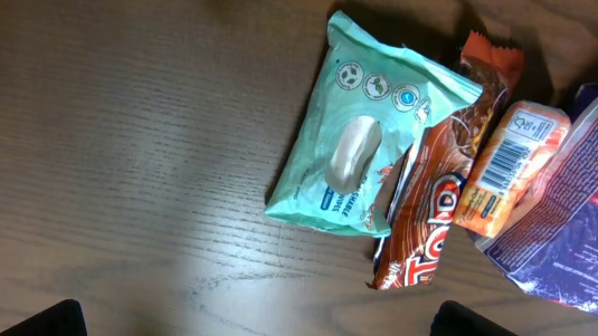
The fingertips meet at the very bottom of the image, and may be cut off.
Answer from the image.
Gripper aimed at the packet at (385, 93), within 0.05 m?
No
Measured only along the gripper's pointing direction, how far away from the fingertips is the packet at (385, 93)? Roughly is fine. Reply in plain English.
Estimated 0.11 m.
